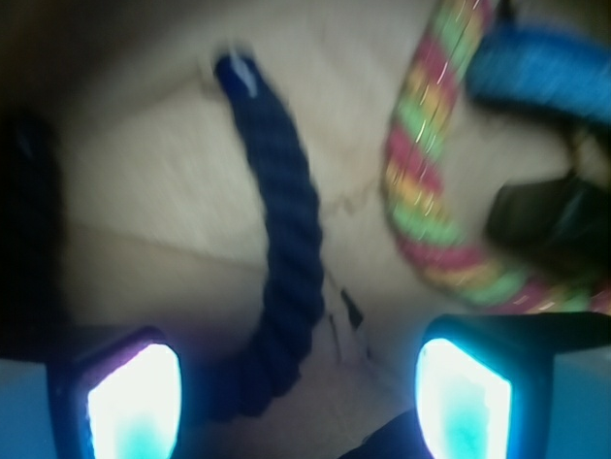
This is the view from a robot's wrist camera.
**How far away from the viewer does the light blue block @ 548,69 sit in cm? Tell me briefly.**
I'd say 8.9 centimeters.

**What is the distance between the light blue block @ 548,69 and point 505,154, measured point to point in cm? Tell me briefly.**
Looks like 3.0 centimeters.

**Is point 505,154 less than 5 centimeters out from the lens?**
No.

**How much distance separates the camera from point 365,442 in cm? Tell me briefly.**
Approximately 11.1 centimeters.

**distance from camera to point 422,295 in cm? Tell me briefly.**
Close to 11.1 centimeters.

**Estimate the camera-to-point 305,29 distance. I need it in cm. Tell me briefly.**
Around 10.1 centimeters.

